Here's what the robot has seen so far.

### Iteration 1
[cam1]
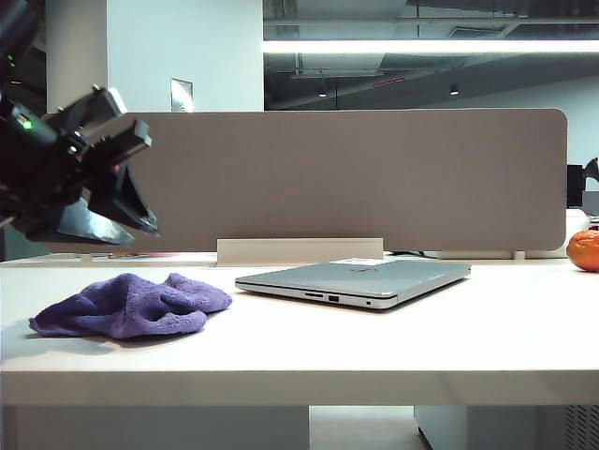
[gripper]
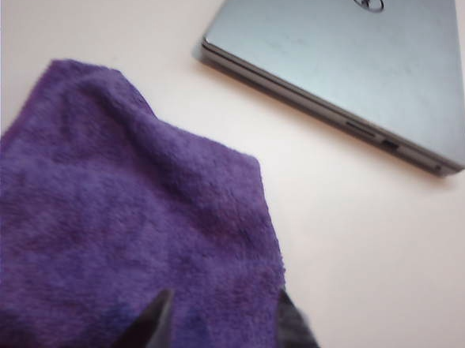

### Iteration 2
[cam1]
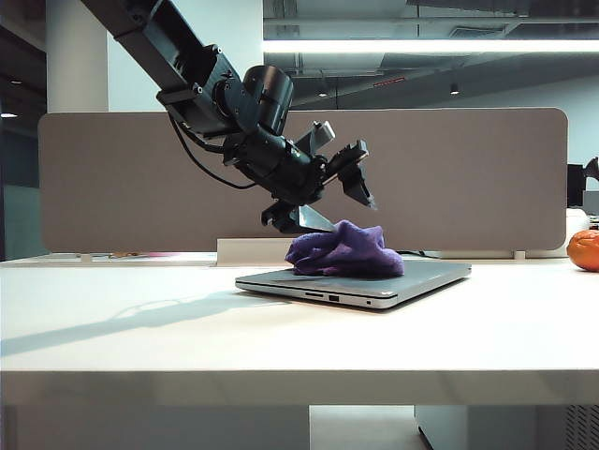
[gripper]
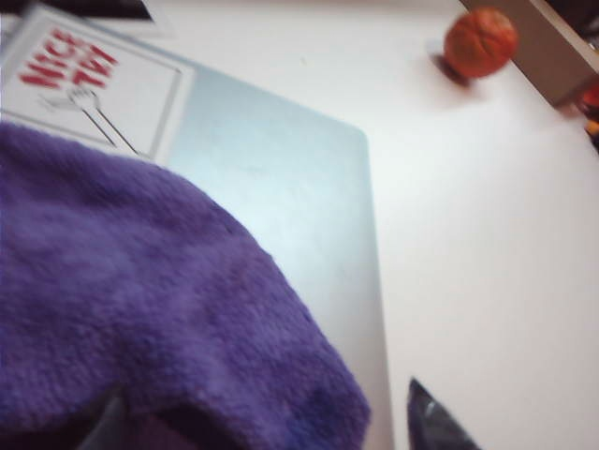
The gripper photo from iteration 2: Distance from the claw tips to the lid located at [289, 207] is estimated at 15.7 centimeters.
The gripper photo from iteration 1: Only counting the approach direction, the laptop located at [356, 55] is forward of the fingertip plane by 24.2 centimeters.
